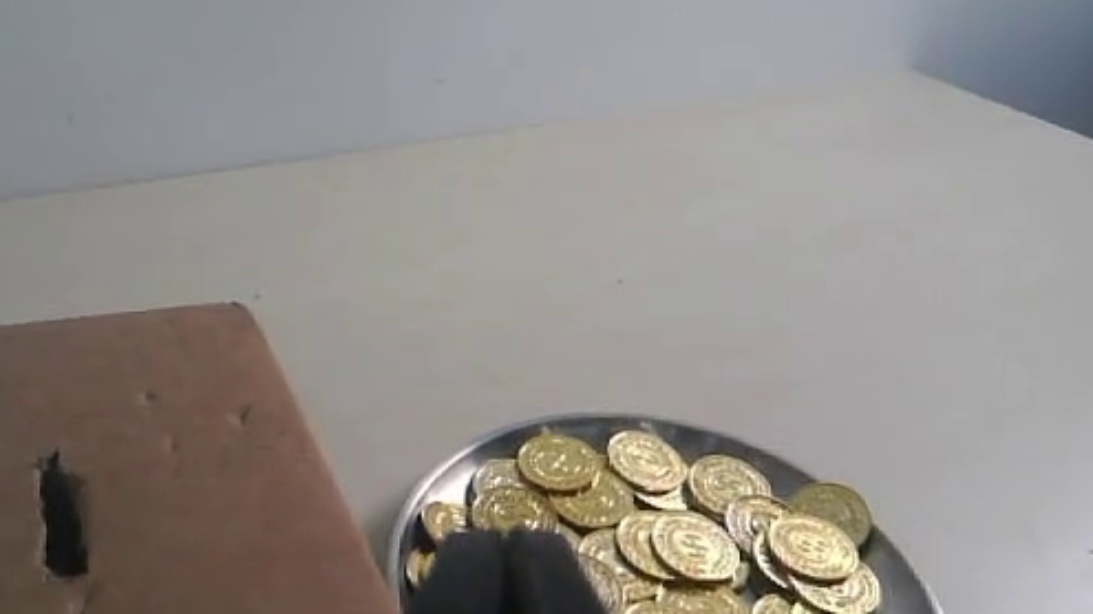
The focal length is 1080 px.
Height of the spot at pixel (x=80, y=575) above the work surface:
107 millimeters.
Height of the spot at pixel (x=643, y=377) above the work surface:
0 millimeters.
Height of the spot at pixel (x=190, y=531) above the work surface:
107 millimeters.
